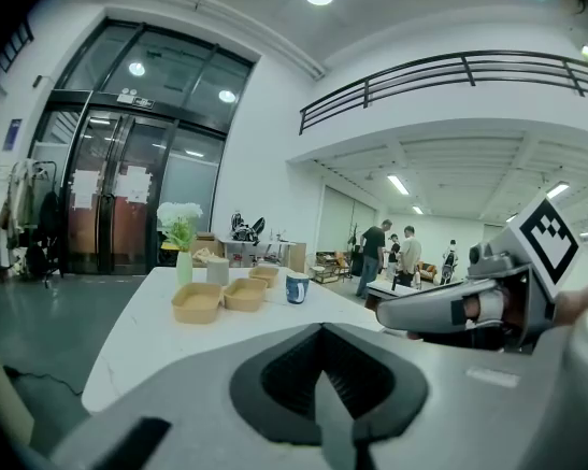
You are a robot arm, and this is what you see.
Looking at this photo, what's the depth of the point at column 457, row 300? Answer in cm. 7cm
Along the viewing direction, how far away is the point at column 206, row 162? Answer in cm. 274cm
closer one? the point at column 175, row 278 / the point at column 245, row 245 The point at column 175, row 278
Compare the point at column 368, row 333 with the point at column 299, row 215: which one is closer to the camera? The point at column 368, row 333
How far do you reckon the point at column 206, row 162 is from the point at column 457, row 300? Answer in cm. 345cm
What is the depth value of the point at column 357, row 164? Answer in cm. 331cm
